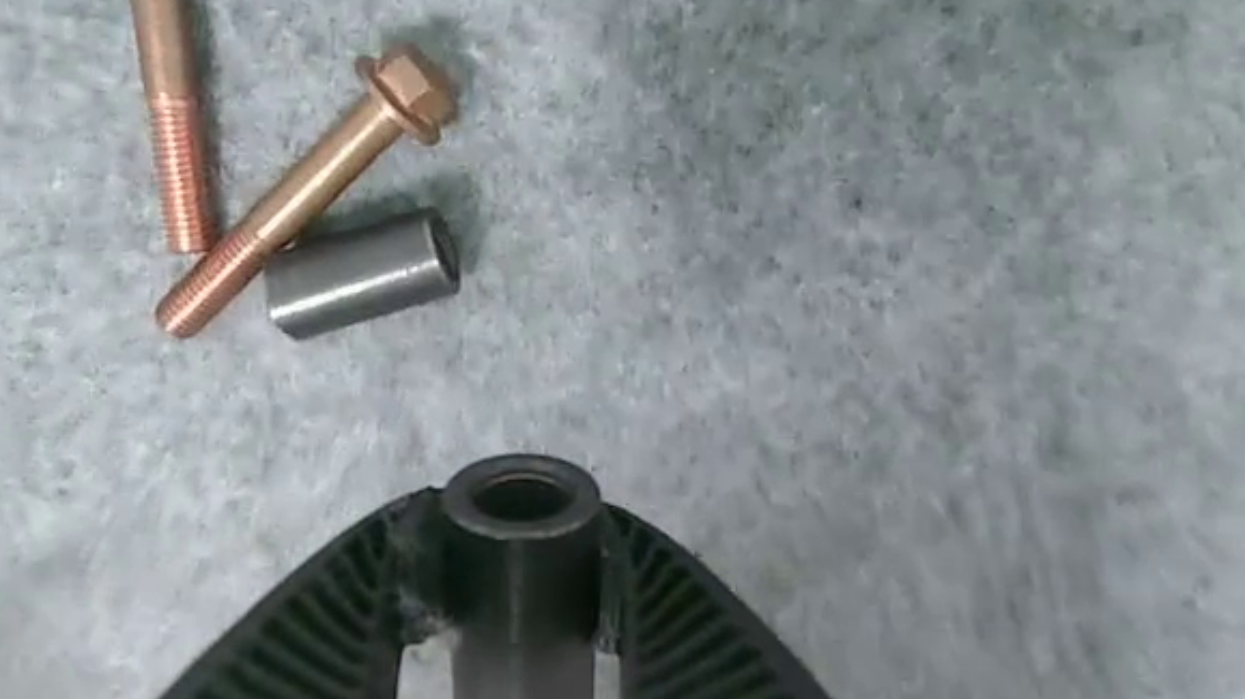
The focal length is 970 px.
1. Where along the depth axis is the upright sleeve at column 519, row 614, counting from the camera?
Its depth is about 115 mm.
2. I'm curious how wide the loose sleeve at column 366, row 274 is.
Maybe 17 mm.
3. What's the physical length of the loose sleeve at column 366, row 274?
37 mm end to end.
